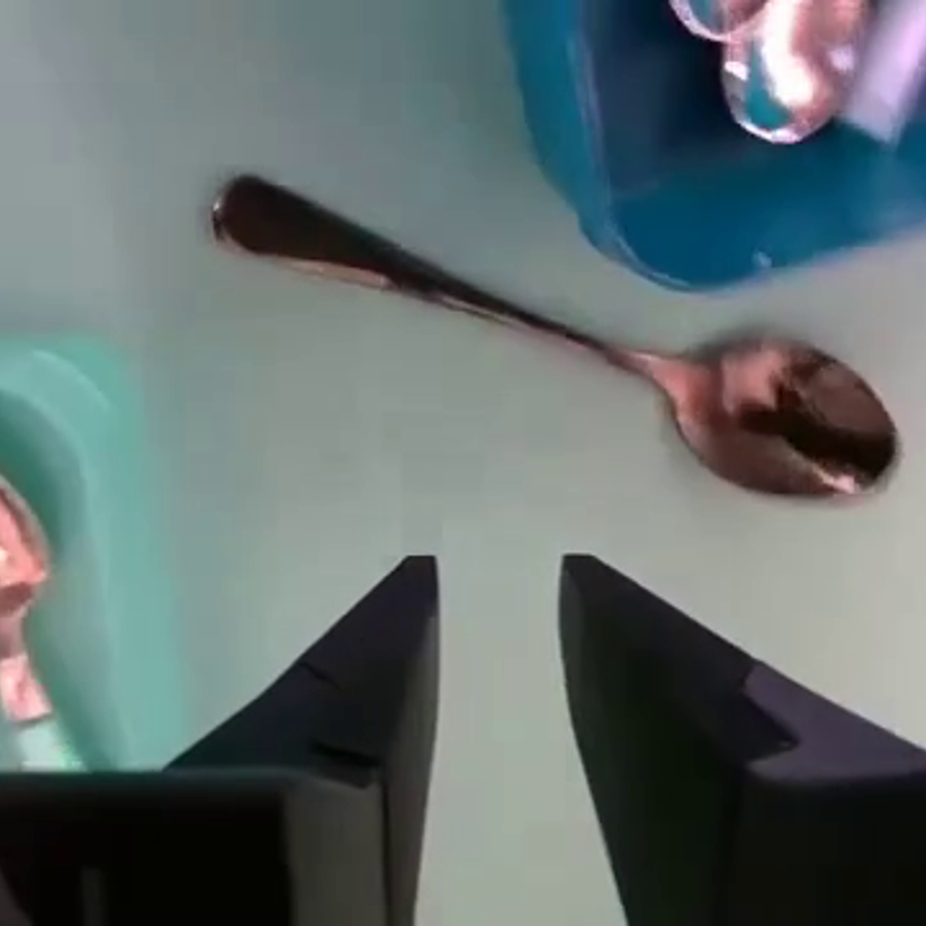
Q1. How much should the end effector move right or left, up or down, and forward or back to get to the blue tray located at (x=829, y=155)? Give it in millimeters.
A1. 81 millimetres to the right; 54 millimetres up; 113 millimetres forward.

Q2. Tell the distance of the fingers tips to the teal tray located at (x=111, y=518). Give it in millimeters.
A2. ~136 millimetres.

